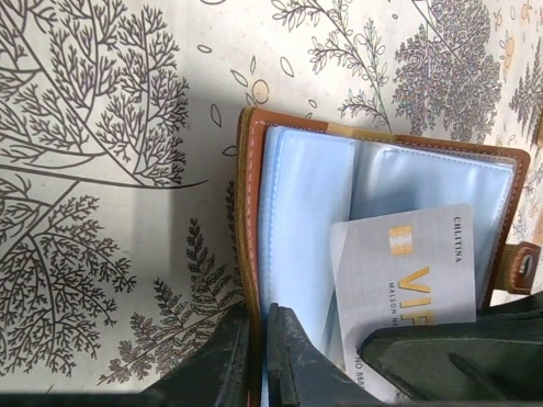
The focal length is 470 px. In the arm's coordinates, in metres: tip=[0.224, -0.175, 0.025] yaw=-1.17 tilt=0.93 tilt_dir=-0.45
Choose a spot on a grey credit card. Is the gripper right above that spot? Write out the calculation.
Grey credit card: pixel (410, 281)
Going straight down, the gripper lands at: (225, 302)
Error right in the image ≈ 0.067 m
Error up in the image ≈ -0.002 m
Image right, in the arm's axes = (cos(yaw), sin(yaw)) = (cos(-1.17), sin(-1.17)) = (0.390, -0.921)
Image up, in the arm's axes = (-sin(yaw), cos(yaw)) = (0.921, 0.390)
Move = error right · image right + error up · image up = 0.067 · (0.390, -0.921) + (-0.002) · (0.921, 0.390) = (0.024, -0.062) m
Goal = tip + move = (0.224, -0.175) + (0.024, -0.062) = (0.248, -0.237) m
Length of the move = √(0.024² + (-0.062)²) = 0.066 m
Lined up (within 0.02 m)? 0.066 ≥ 0.02, so no
